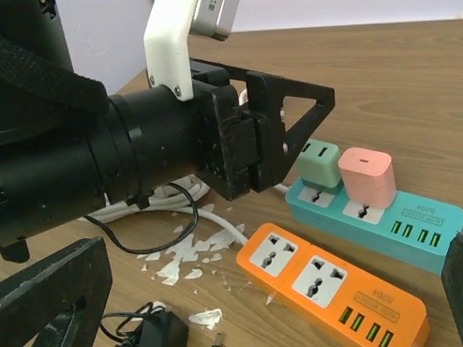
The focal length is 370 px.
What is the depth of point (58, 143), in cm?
16.6
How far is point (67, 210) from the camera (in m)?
0.17
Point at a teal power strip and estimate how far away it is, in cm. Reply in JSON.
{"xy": [412, 232], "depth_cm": 29.4}
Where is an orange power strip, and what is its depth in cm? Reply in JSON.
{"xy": [371, 316], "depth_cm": 25.5}
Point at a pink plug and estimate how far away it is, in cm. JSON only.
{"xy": [366, 170], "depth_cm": 29.9}
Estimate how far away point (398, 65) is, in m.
0.53
